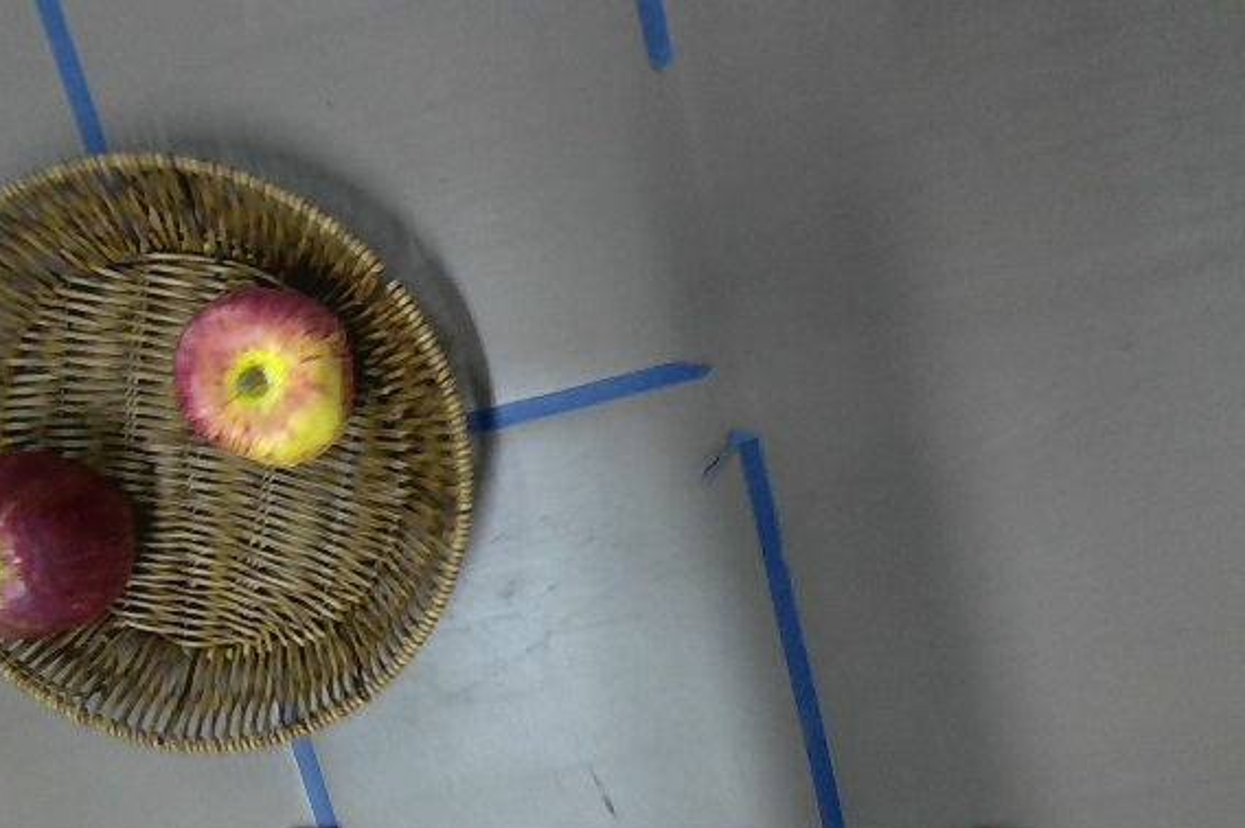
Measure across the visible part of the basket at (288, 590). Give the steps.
Actual size ≈ 24.9 cm
Edges: (1, 190), (354, 708)
Apparent size = √((354 - 1)² + (708 - 190)²) = 627 px
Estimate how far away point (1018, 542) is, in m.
0.444
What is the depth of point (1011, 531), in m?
0.443
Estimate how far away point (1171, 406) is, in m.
0.427
